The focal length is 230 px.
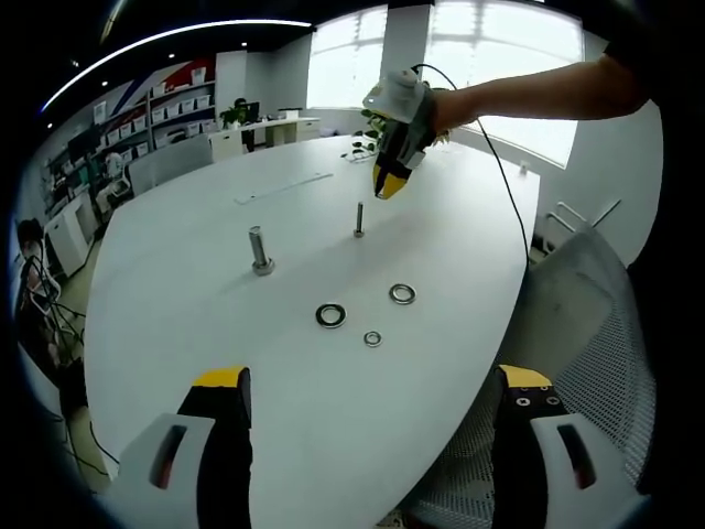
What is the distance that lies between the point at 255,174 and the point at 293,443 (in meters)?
0.733

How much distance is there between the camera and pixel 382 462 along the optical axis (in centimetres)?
14.3

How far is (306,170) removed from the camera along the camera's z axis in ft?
2.213

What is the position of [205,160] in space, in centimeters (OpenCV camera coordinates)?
(-73.7, -50.3, 80.0)

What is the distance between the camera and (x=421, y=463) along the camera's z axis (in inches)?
5.59

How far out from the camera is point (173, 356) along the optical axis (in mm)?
185

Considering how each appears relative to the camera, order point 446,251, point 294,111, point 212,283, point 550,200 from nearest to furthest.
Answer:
point 212,283 → point 446,251 → point 550,200 → point 294,111

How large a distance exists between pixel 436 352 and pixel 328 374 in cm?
11.6

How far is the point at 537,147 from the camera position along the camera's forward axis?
158.3 centimetres

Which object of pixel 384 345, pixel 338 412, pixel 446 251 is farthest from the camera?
pixel 446 251

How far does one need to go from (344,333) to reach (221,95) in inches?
196.50

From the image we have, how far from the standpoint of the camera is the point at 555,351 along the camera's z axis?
0.199 meters

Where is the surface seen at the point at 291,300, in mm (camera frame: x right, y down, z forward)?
(-90, 37, 273)

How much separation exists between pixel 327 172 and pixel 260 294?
511mm

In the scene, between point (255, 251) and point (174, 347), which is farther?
point (255, 251)

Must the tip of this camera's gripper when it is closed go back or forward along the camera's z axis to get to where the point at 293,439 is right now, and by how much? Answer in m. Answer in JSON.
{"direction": "forward", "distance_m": 0.036}

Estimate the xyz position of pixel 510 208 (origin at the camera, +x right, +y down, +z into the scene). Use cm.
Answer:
(44.7, -18.8, 60.3)

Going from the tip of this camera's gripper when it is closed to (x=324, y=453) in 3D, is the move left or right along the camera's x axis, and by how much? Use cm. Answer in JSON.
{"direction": "left", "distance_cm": 3.7}

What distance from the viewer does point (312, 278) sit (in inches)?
12.06

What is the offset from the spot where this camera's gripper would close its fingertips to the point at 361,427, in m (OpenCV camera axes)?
(-0.007, 0.077, 0.052)

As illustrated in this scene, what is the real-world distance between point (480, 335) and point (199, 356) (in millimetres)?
326

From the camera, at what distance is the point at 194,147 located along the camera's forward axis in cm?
76.2

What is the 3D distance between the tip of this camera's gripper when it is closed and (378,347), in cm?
12.1

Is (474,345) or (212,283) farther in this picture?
(212,283)

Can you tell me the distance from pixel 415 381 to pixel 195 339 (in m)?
0.248

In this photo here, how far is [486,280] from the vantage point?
329 millimetres

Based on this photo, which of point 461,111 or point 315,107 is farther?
point 315,107
